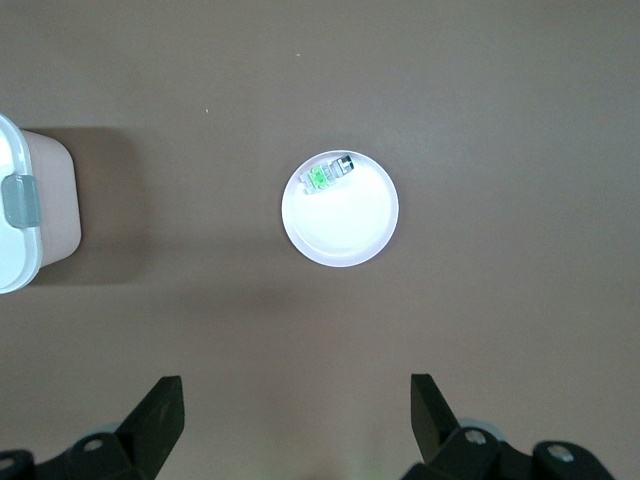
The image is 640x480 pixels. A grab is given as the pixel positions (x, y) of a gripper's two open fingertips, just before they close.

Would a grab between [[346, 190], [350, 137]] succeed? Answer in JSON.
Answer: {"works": true}

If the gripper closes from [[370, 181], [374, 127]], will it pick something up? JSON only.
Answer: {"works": false, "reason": "off_balance"}

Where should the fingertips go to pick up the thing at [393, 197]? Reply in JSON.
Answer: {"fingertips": [[299, 159], [335, 189]]}

